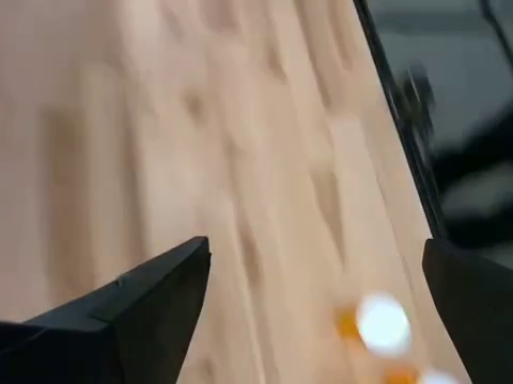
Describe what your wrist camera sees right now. Your two black gripper fingers reach in from the bottom of the view over a light wooden surface with darker streaks. Near the right finger are small, blurry white and orange objects, and a dark area lies past the surface's edge at the upper right. The image is quite blurred, so fine details are hard to make out.
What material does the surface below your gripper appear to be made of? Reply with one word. Wood
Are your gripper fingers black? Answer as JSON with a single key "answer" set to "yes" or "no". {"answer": "yes"}
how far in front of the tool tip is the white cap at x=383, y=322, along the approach 159 millimetres
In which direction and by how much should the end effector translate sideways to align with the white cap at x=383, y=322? right 71 millimetres
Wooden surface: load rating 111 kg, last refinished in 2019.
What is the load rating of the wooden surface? The wooden surface has a load rating of 111 kg.
